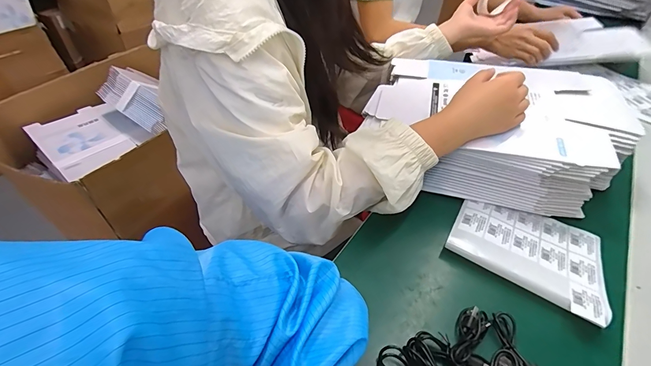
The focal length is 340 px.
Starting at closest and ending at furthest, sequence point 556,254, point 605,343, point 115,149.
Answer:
point 605,343, point 556,254, point 115,149

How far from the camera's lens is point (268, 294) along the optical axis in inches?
10.35

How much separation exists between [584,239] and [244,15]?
489 millimetres

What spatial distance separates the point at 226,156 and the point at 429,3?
3.395ft

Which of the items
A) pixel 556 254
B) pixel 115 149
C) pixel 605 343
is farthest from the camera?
pixel 115 149

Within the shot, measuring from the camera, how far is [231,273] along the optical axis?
0.26 metres

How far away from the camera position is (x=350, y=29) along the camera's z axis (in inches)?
23.04

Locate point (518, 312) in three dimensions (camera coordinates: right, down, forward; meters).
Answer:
(0.212, 0.143, 0.370)

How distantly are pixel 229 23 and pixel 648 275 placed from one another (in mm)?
555

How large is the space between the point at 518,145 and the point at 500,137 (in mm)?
24

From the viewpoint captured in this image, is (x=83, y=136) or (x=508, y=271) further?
(x=83, y=136)

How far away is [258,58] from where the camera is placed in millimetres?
343

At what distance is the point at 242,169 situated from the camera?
39.7 cm

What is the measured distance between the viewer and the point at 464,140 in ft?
1.38

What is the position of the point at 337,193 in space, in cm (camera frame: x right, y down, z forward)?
(1.4, 1.2, 39.3)

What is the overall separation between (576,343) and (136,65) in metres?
1.15

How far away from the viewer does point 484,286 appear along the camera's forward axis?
391 millimetres

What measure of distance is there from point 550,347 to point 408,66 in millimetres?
451

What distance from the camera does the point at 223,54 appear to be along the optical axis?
13.10 inches

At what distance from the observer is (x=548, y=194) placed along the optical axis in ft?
1.46

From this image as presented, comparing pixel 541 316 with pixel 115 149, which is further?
pixel 115 149

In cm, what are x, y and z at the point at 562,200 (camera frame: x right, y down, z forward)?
(31.4, 2.3, 44.6)
